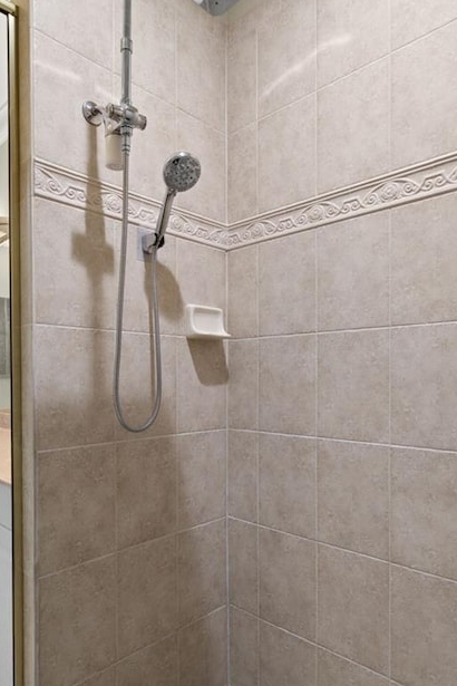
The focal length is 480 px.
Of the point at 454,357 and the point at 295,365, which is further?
the point at 295,365

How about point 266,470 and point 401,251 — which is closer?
point 401,251

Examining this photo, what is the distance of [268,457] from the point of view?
153 centimetres

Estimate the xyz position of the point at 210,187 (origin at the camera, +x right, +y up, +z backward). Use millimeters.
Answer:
(-62, 516, -1663)

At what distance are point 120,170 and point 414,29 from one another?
0.83 meters

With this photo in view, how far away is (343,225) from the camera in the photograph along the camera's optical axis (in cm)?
138

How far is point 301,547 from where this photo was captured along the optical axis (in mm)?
1414

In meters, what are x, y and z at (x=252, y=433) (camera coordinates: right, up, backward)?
(0.08, -0.31, -1.58)

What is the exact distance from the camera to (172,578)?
4.73 feet

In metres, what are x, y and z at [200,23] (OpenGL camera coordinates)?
(-0.09, 1.05, -1.67)

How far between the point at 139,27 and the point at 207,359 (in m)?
1.02

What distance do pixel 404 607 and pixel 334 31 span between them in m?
1.59

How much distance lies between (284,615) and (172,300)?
41.4 inches

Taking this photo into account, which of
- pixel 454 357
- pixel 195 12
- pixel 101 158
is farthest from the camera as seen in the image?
pixel 195 12

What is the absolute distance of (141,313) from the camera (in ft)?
4.65

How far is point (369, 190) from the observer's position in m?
1.33

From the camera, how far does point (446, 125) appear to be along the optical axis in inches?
47.3

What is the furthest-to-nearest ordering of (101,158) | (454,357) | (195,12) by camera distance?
(195,12), (101,158), (454,357)

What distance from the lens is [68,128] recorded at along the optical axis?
4.25 feet

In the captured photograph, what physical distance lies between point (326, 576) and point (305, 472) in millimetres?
302

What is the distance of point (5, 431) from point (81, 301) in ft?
1.26

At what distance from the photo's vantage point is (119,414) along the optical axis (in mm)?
1266

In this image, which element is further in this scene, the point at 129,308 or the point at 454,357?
the point at 129,308
